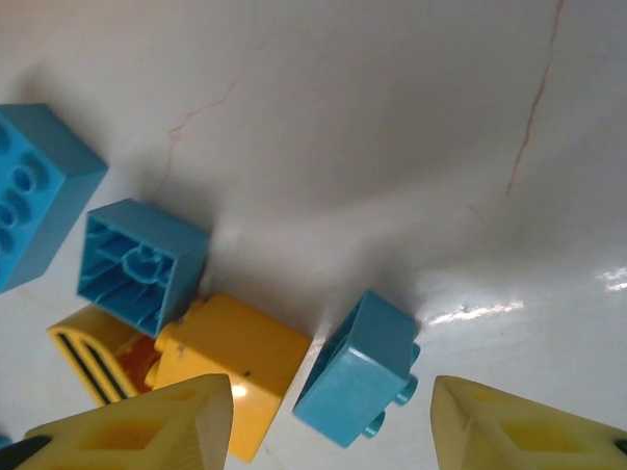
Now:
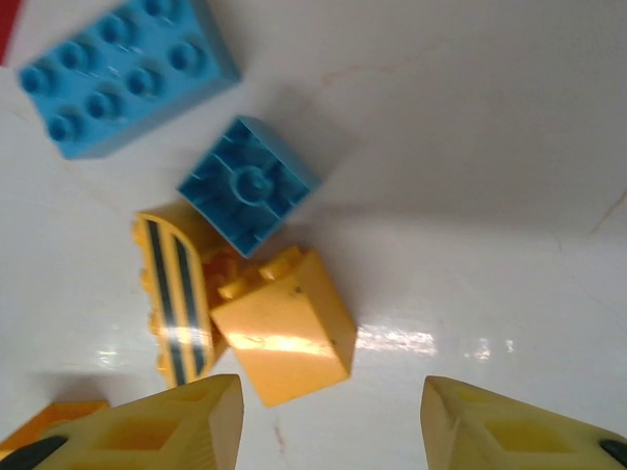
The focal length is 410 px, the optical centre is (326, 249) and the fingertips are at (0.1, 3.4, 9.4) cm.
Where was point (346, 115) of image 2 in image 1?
[205, 161]
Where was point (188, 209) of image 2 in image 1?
[93, 309]
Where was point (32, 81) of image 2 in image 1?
out of view
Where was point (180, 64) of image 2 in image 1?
[26, 186]
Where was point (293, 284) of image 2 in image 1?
[175, 344]
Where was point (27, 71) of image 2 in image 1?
out of view
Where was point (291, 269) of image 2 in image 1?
[173, 332]
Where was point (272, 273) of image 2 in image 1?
[161, 344]
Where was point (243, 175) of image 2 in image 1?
[130, 259]
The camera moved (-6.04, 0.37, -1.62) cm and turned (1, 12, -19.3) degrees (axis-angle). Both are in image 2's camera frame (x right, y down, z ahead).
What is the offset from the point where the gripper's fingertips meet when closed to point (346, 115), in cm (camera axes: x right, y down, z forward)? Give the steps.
In image 1: (205, 161)
Lens distortion: small
Corrected for the turn = (205, 161) rotated by (-1, -12, 19.3) degrees = (146, 109)
Disparity in x = 146 - 346 = -200 px
Pixels from centre = 146 - 326 = -180 px
Depth = (focal length * move right - pixels from centre * move ahead) / disparity = (410 * (-6.04) - (-180) * (-1.62)) / (-200) = (-2476.4 - 291.6) / (-200) = -2768 / (-200) = 13.8 cm
Right of the camera = (x - centre x) * depth / focal length = (346 - 326) * 13.8 / 410 = 0.7 cm
Down from the camera = (y - centre y) * depth / focal length = (115 - 249) * 13.8 / 410 = -4.5 cm
Offset = (right, down, depth) - fingertips = (0.7, -4.5, 13.8) - (0.1, 3.4, 9.4) = (0.6, -7.9, 4.4) cm
Between the fingers? no
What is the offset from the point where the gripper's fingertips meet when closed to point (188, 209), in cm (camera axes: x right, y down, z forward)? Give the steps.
In image 1: (93, 309)
Lens distortion: small
Corrected for the turn = (93, 309) rotated by (-1, -12, 19.3) degrees = (-47, 217)
Disparity in x = -47 - 188 = -235 px
Pixels from centre = -47 - 326 = -373 px
Depth = (focal length * move right - pixels from centre * move ahead) / disparity = (410 * (-6.04) - (-373) * (-1.62)) / (-235) = (-2476.4 - 604.26) / (-235) = -3080.66 / (-235) = 13.1 cm
Right of the camera = (x - centre x) * depth / focal length = (188 - 326) * 13.1 / 410 = -4.4 cm
Down from the camera = (y - centre y) * depth / focal length = (209 - 249) * 13.1 / 410 = -1.3 cm
Offset = (right, down, depth) - fingertips = (-4.4, -1.3, 13.1) - (0.1, 3.4, 9.4) = (-4.5, -4.7, 3.7) cm
Between the fingers? no
